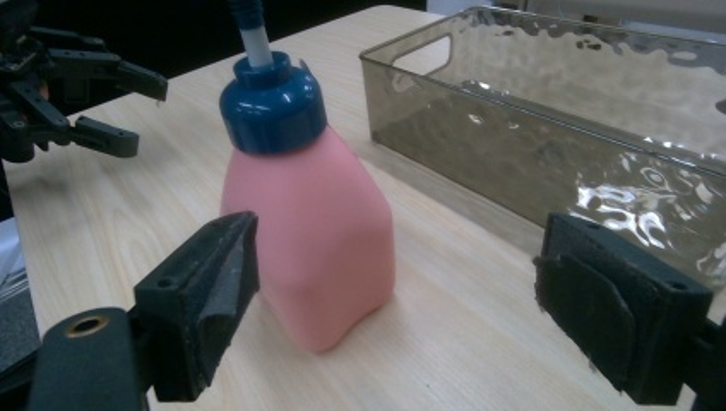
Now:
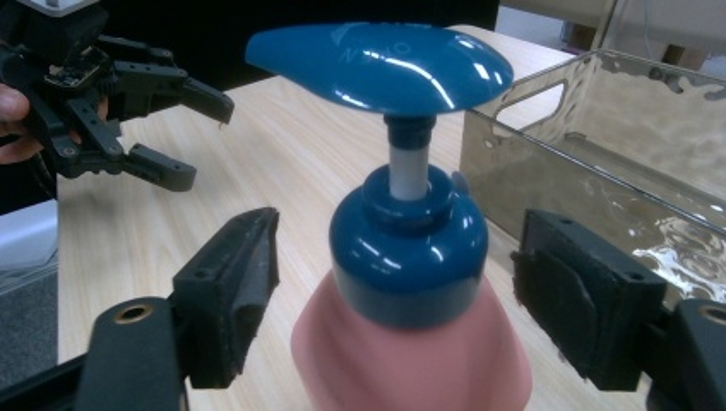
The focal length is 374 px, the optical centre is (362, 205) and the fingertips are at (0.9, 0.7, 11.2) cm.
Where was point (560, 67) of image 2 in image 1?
[442, 22]
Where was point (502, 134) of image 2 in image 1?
[399, 77]
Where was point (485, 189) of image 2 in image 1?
[399, 132]
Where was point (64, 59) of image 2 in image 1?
[2, 45]
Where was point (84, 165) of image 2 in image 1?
[34, 136]
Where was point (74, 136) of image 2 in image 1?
[21, 113]
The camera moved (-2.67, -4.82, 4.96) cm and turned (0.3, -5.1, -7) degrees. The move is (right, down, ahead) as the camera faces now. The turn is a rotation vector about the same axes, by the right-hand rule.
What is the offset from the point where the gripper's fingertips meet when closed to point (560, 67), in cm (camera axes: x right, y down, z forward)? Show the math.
In image 1: (442, 22)
Lens distortion: small
Without the rotation = (442, 22) rotated by (-0.3, 5.1, 7) degrees = (500, 33)
Shift in x = 500 − 560 = -60 px
Pixels from centre = 500 − 362 = 138 px
Depth = (focal length × move right − pixels from centre × move ahead) / shift = (374 × (-2.67) − 138 × 4.96) / (-60) = (-998.58 − 684.48) / (-60) = -1683.06 / (-60) = 28.1 cm
Right of the camera ≈ 15.1 cm
Down from the camera ≈ -10.4 cm
Offset = (right, down, depth) − fingertips = (15.1, -10.4, 28.1) − (0.9, 0.7, 11.2) = (14.2, -11.1, 16.9) cm
Between the fingers? no
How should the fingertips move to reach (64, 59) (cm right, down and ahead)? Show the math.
In image 1: (2, 45)
Lens distortion: small
Without the rotation = (2, 45) rotated by (-0.3, 5.1, 7) degrees = (82, 21)
Shift in y = 21 − 59 = -38 px
Pixels from centre = 21 − 205 = -184 px
Depth = (focal length × move down − pixels from centre × move ahead) / shift = (374 × (-4.82) − (-184) × 4.96) / (-38) = (-1802.68 − (-912.64)) / (-38) = -890.04 / (-38) = 23.4 cm
Right of the camera ≈ -18.9 cm
Down from the camera ≈ -9.2 cm
Offset = (right, down, depth) − fingertips = (-18.9, -9.2, 23.4) − (0.9, 0.7, 11.2) = (-19.8, -9.9, 12.2) cm
Between the fingers? no
